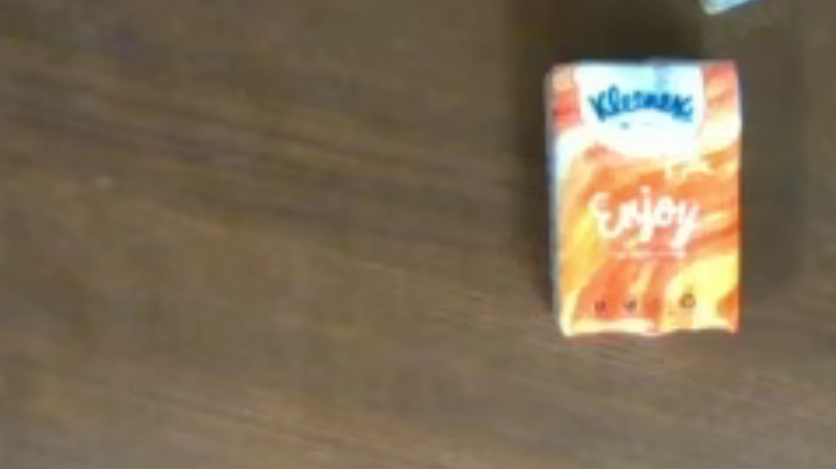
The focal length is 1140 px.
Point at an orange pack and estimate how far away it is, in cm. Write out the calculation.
Position in the image: (645, 117)
Edges: (643, 64), (643, 334)
Span in the image = 334 - 64 = 270 px
Real span ≈ 7.3 cm
Depth = focal length · real span / span in the image = 1140 · 7.3 / 270 = 30.8 cm
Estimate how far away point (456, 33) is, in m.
0.330
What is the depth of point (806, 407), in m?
0.352
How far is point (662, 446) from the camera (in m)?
0.347
